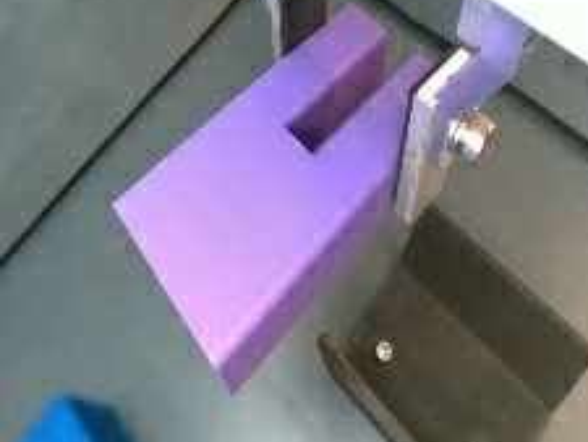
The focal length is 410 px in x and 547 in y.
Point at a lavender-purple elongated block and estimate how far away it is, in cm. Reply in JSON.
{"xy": [244, 223], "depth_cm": 12.0}
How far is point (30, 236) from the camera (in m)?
0.34
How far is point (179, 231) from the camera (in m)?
0.12
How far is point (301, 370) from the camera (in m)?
0.28
